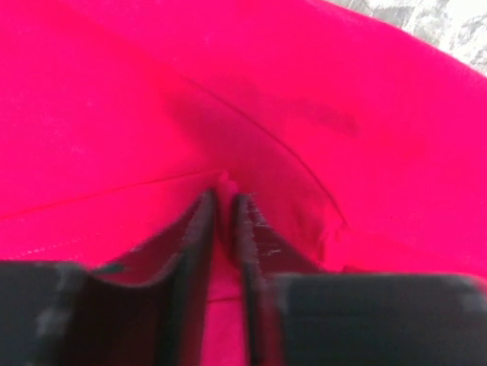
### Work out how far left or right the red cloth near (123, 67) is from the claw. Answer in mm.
Left by 40 millimeters.

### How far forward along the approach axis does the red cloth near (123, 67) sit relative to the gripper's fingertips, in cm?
3.7 centimeters.

